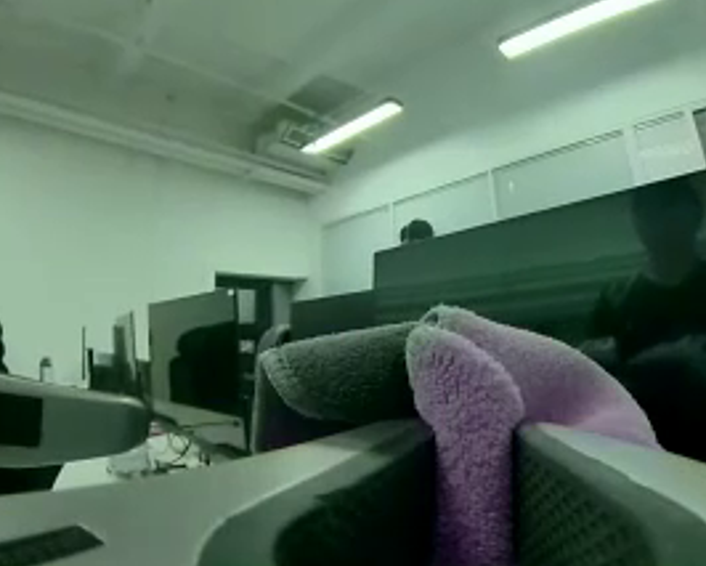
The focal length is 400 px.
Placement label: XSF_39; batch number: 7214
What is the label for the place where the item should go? The placement label is XSF_39.
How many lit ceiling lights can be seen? Two
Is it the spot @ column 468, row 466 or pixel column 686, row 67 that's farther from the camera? Pixel column 686, row 67.
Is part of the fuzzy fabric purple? Yes, part of the fuzzy fabric is purple.
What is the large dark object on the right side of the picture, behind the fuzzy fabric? It is a large monitor with a dark, reflective screen.
